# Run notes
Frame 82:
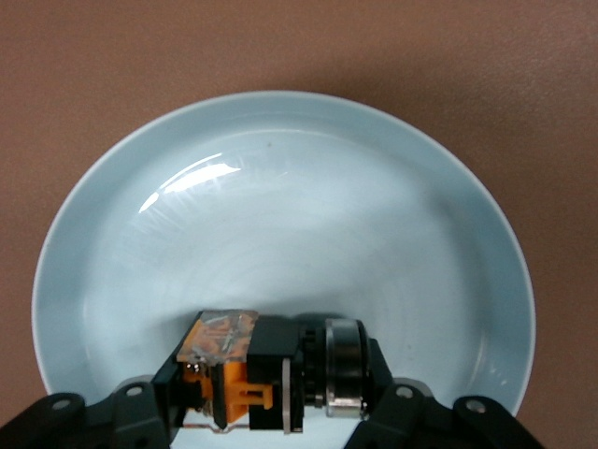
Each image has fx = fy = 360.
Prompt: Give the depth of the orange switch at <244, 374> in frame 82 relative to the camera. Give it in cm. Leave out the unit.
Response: 11.7

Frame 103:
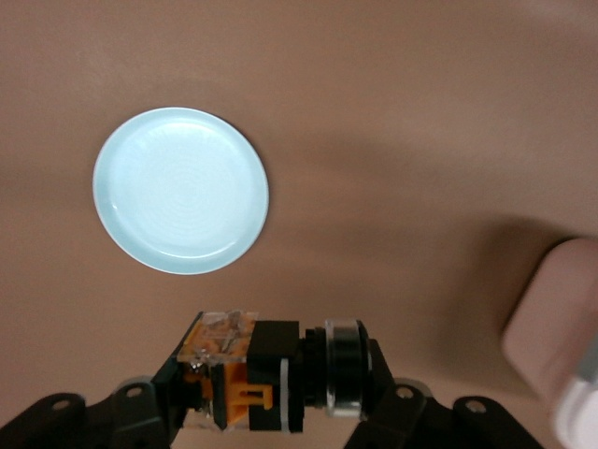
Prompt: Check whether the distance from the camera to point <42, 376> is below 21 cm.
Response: no

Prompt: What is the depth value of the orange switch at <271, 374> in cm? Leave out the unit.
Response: 11.6

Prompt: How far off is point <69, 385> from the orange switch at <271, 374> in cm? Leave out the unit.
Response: 49.0

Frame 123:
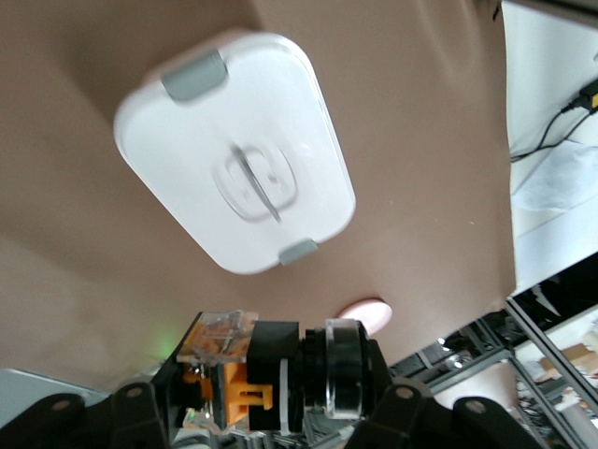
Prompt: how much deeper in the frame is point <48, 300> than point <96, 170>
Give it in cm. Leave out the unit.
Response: 13.9

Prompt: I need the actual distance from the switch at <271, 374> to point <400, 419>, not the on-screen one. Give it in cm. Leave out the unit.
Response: 4.1

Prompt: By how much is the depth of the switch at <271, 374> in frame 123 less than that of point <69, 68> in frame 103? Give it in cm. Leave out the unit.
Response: 25.0

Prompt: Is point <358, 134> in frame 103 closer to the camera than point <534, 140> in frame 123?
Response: yes

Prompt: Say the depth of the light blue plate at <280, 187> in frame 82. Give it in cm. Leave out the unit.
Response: 13.2

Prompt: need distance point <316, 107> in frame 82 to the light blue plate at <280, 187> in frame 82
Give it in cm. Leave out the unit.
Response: 3.1

